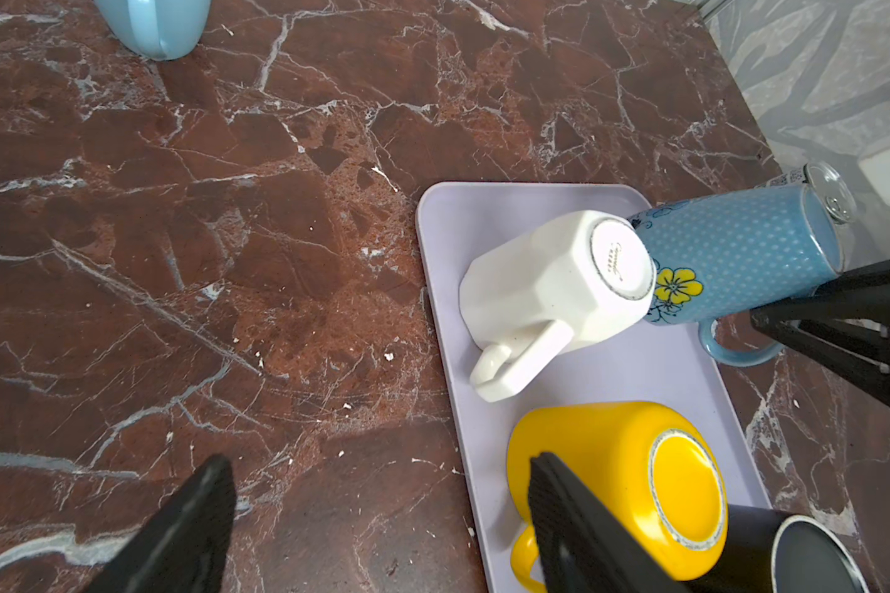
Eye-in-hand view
<question>Sweeping your gaze up the frame from its lower edge, which would you notice first, the white mug @ (558, 289) or the black mug @ (783, 569)? Return JSON.</question>
<answer>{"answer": "the black mug"}</answer>
<question>Sorting the image centre and the black mug @ (783, 569) by x ascending, which comes first, the centre or the object? Return JSON.</question>
<answer>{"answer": "the centre"}</answer>
<question>If the black mug @ (783, 569) had to be moved to sit on the centre marker, should it go left or right? Return JSON.</question>
<answer>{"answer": "left"}</answer>
